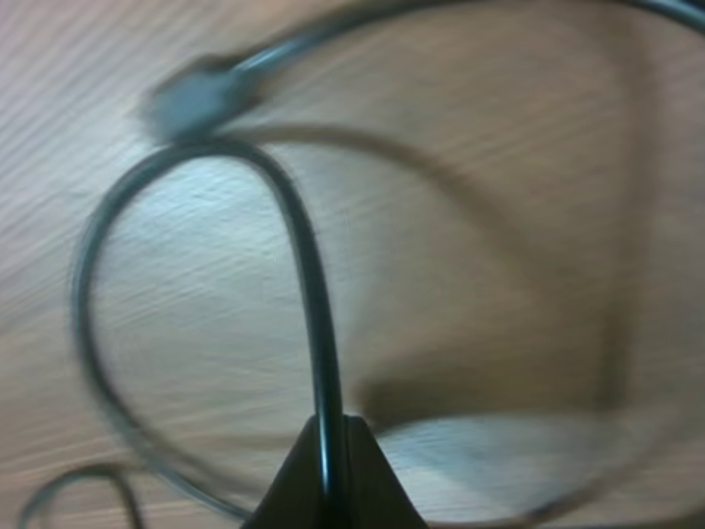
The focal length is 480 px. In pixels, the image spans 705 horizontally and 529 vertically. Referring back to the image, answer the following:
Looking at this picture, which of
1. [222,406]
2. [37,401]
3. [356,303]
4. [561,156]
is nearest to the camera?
[561,156]

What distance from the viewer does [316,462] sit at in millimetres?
71

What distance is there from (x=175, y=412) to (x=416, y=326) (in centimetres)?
7.2

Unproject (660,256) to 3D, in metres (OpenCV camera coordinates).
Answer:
(0.047, -0.001, 0.073)

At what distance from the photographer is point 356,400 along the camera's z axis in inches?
4.00

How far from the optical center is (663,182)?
70mm

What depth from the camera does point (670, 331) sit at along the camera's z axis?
0.076 meters

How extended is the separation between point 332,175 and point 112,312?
7.1cm

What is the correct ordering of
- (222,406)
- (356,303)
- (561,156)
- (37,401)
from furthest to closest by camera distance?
(37,401)
(222,406)
(356,303)
(561,156)

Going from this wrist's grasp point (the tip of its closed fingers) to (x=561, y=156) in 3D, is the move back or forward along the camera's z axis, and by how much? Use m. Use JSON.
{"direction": "back", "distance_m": 0.022}

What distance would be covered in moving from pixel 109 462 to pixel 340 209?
0.114 m

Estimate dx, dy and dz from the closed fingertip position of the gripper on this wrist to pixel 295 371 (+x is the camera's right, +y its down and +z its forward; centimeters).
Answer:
(-1.0, -1.1, 0.9)

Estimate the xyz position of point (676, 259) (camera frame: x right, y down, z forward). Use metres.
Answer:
(0.049, -0.001, 0.072)

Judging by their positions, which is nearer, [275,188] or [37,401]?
[275,188]

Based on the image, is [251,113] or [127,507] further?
[127,507]

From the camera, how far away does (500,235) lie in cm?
8.0

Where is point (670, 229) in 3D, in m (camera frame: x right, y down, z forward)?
(0.047, -0.005, 0.071)

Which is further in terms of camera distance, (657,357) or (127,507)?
(127,507)

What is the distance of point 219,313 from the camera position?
0.107 metres

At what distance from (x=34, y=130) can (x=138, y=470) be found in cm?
9.8

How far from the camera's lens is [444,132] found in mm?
77

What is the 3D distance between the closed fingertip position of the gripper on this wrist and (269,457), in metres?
0.031

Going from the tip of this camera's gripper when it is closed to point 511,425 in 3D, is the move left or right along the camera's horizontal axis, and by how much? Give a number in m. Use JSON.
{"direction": "right", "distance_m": 0.033}

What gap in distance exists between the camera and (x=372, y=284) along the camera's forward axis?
91mm

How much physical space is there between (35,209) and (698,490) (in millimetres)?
152

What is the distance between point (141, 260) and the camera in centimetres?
10.9

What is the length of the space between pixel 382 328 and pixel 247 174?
1.57 inches
